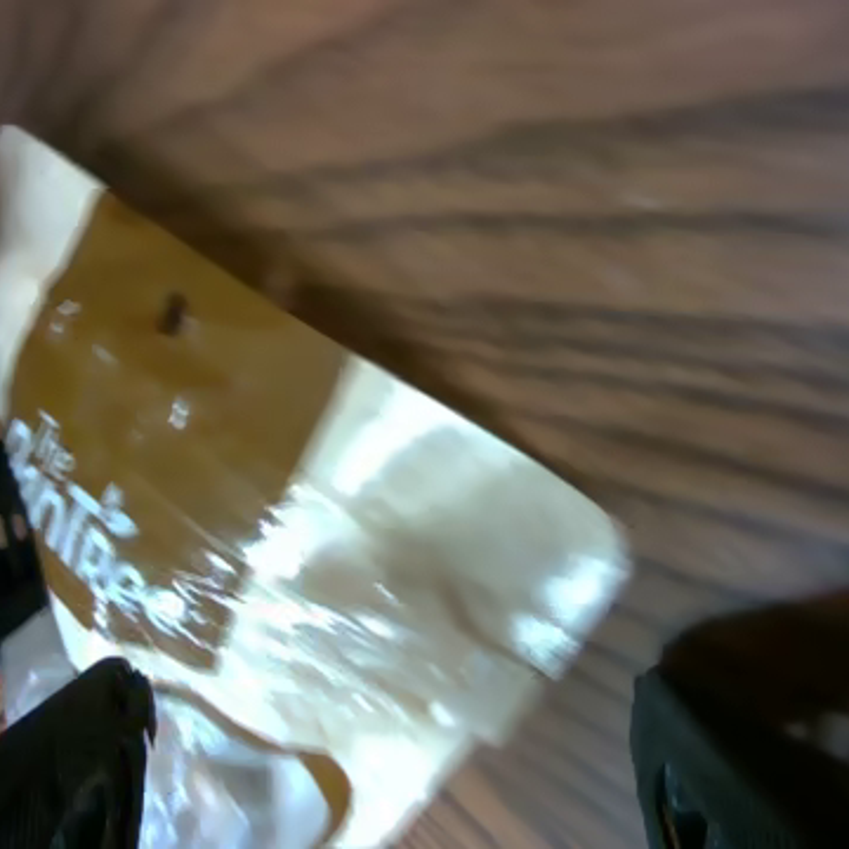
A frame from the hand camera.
Query: Hey, is the packet @ column 347, row 574 within 5 cm of your fingertips right now? Answer yes or no.
Result: Yes
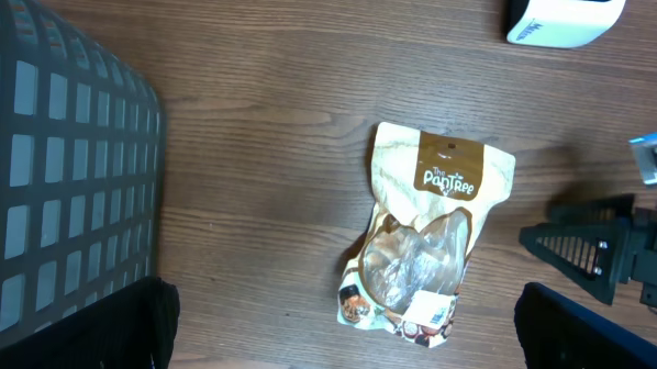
Query: Hey, is the packet @ column 442, row 176 within 16 cm of your fingertips right now? Answer yes or no.
Result: No
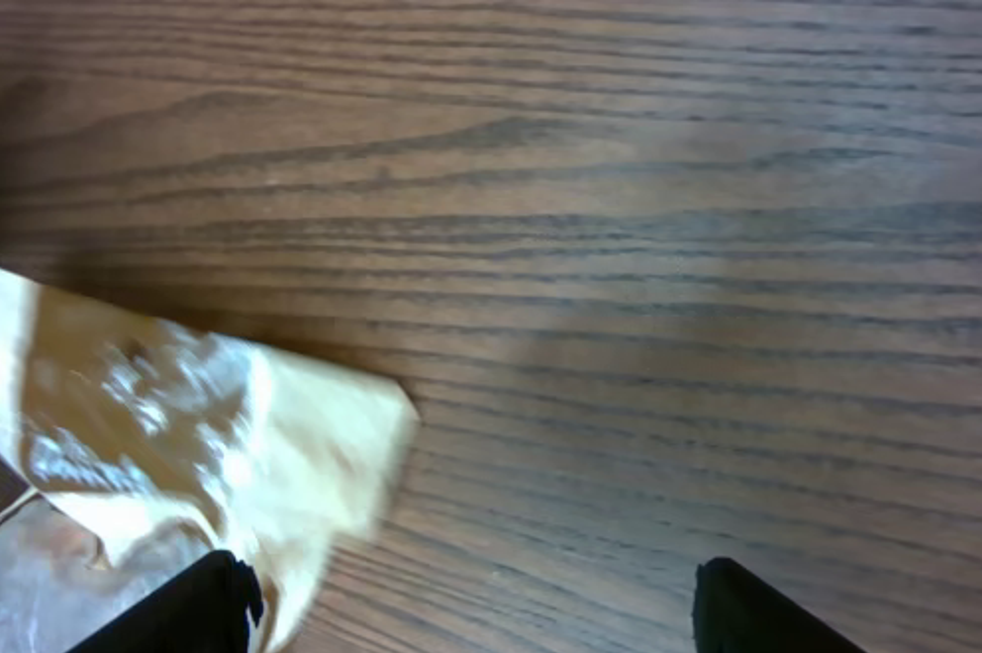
Query: Hey, is the packet @ column 191, row 442 within 8.5 cm of your fingertips right now? Answer yes or no.
Result: No
